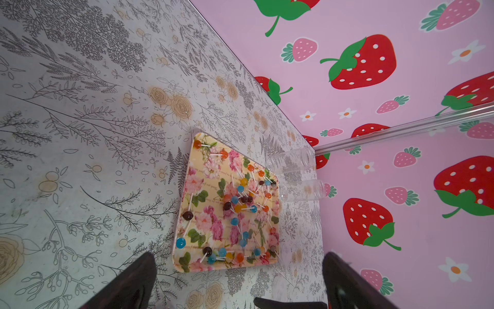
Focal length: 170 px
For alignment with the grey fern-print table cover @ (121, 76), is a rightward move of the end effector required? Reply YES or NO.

NO.

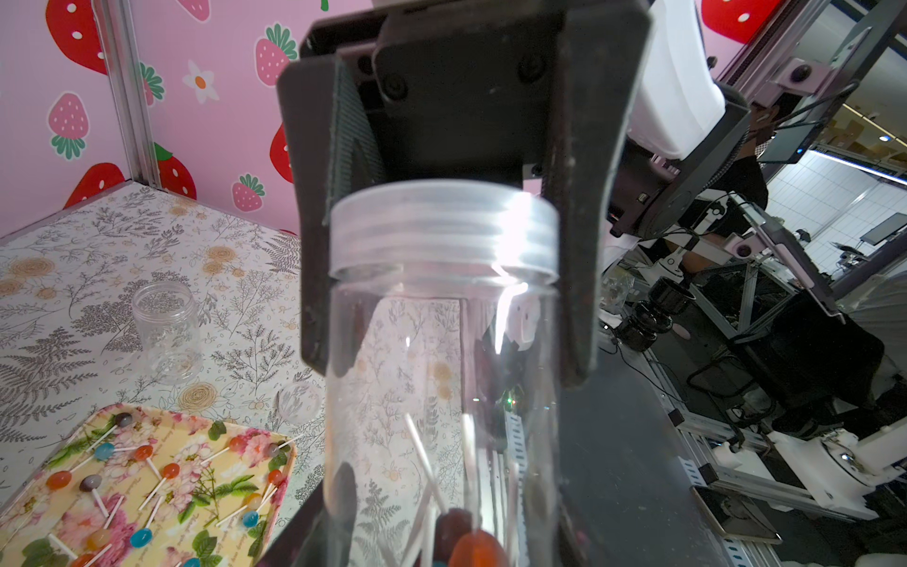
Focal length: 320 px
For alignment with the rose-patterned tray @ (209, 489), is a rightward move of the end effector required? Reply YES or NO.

NO.

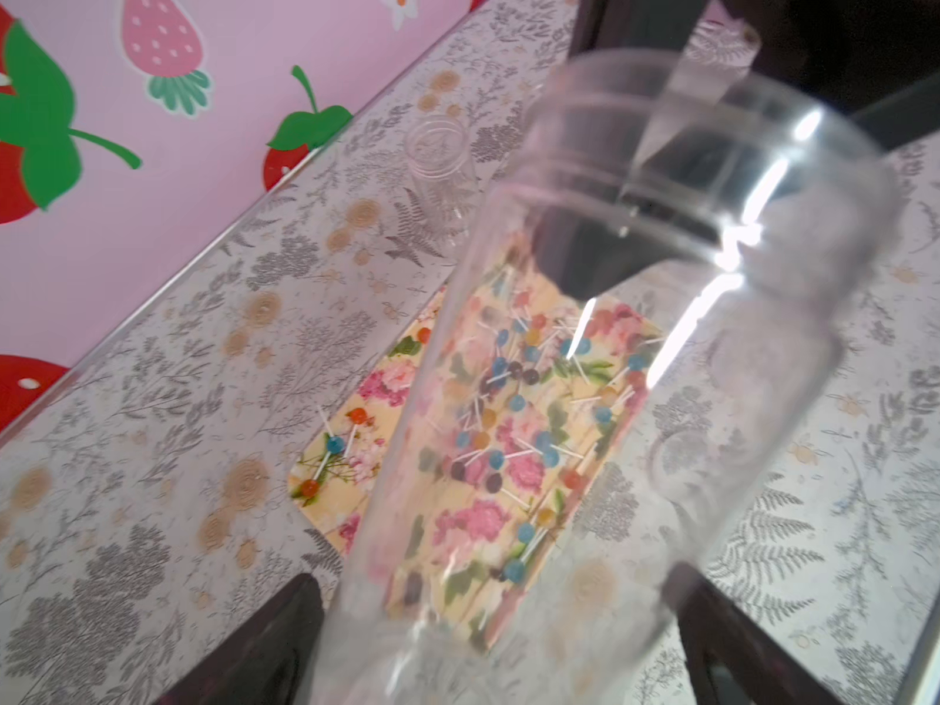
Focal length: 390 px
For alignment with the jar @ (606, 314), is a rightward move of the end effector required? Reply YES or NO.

YES.

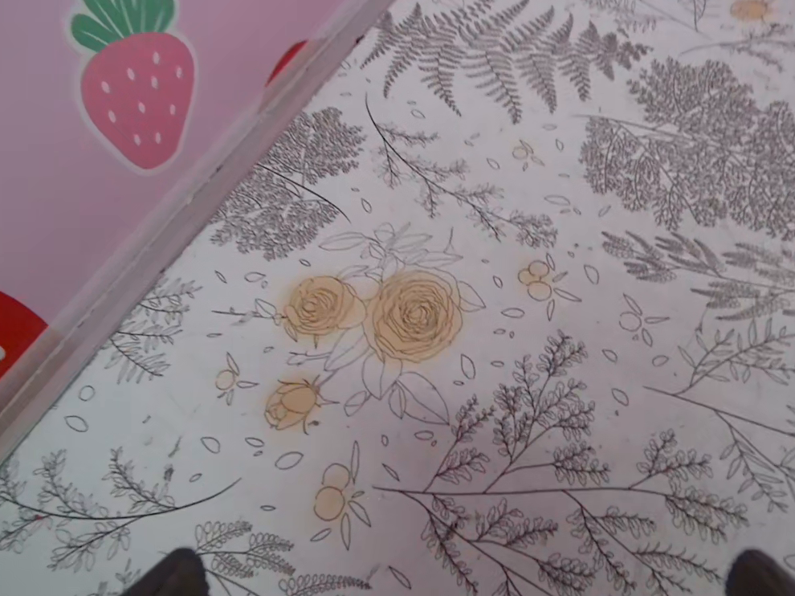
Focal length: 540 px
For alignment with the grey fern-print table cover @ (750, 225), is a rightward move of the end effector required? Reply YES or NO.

YES.

